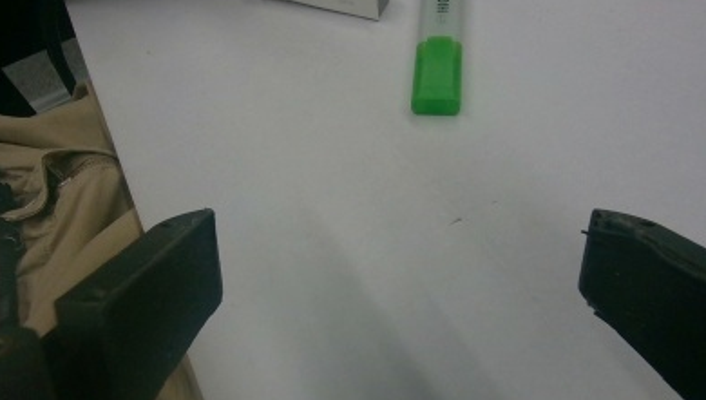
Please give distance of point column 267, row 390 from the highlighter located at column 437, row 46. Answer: Roughly 17.6 cm
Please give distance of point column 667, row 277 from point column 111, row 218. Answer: Roughly 25.5 cm
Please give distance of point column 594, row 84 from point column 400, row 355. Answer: Roughly 16.2 cm
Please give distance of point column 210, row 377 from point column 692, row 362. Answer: Roughly 14.6 cm
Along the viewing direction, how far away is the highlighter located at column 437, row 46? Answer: Roughly 20.1 cm
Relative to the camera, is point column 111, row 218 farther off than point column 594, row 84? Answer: Yes
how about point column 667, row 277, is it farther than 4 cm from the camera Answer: Yes
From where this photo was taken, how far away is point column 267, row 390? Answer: Roughly 14.5 cm
